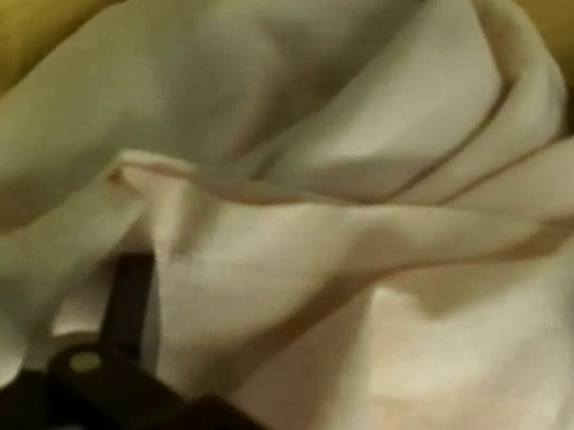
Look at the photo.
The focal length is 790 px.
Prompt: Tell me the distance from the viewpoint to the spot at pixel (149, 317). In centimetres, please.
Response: 13.6 cm

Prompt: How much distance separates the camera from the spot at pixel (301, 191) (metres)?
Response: 0.163 m

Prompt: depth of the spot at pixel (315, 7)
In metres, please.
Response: 0.185 m

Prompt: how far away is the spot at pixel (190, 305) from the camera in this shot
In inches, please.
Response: 6.2 in

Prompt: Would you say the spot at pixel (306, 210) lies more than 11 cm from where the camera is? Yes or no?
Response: yes

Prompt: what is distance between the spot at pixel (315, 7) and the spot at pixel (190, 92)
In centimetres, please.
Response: 3.5 cm

